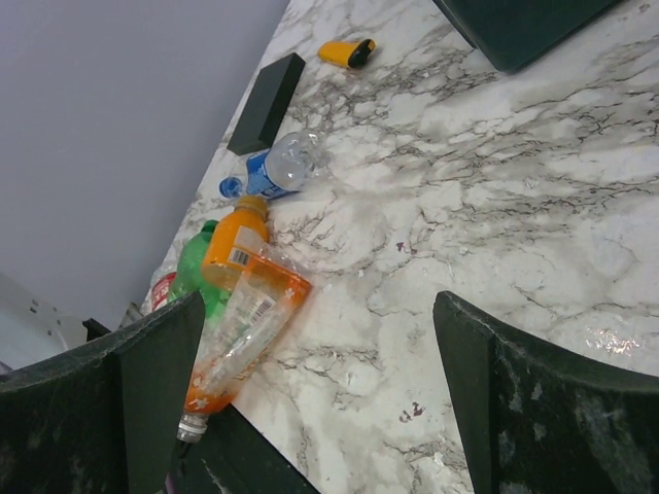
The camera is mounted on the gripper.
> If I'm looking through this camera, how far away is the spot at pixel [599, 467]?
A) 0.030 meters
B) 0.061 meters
B
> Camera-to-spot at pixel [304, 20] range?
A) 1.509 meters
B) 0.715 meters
B
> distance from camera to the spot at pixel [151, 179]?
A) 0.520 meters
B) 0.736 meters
B
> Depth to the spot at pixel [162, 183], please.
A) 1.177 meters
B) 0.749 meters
B
